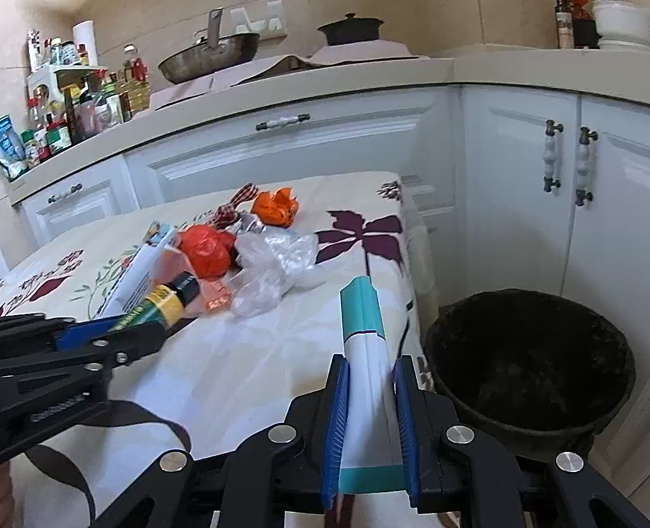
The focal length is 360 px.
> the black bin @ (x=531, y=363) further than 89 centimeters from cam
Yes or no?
no
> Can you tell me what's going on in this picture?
In a kitchen with white cabinets, a black gripper holds a white and teal object over a cloth-covered table with crumpled wrappers and plastic on it, next to a black bin.
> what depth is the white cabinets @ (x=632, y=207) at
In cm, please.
32.7
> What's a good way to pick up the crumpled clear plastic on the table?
Pinch it gently from above.
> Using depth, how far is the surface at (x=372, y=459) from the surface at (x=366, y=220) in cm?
27.6
